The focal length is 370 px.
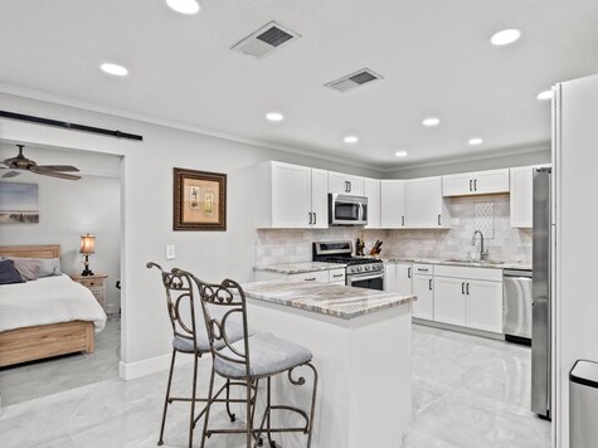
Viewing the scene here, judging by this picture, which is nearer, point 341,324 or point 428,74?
point 341,324

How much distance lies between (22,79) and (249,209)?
2.26 metres

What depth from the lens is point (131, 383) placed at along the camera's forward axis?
345 centimetres

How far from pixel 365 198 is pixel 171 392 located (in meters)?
3.54

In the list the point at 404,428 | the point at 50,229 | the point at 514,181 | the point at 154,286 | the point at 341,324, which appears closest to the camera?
the point at 341,324

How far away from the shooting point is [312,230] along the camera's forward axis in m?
5.24

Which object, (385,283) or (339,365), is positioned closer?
(339,365)

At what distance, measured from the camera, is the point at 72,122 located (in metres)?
3.31

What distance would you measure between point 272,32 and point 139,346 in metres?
2.99

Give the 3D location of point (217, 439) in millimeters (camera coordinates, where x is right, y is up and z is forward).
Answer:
(-496, -1345, 2372)

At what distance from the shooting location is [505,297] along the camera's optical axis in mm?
4103

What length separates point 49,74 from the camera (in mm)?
2784

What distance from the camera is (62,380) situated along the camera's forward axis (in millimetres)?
3598

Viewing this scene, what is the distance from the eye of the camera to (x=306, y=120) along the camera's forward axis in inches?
143

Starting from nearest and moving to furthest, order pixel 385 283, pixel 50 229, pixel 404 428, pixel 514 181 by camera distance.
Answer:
pixel 404 428 → pixel 514 181 → pixel 385 283 → pixel 50 229

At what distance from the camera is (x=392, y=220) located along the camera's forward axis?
18.5 feet

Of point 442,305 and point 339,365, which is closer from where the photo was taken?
point 339,365

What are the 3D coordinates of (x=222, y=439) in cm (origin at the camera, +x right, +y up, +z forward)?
(-47, -135, 237)

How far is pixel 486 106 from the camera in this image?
3.04 metres

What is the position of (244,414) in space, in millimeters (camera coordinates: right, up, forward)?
(-358, -1311, 2597)

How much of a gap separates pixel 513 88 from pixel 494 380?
2.43 m

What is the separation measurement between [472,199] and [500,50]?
3.37 metres

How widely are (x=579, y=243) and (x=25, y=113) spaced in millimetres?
3867
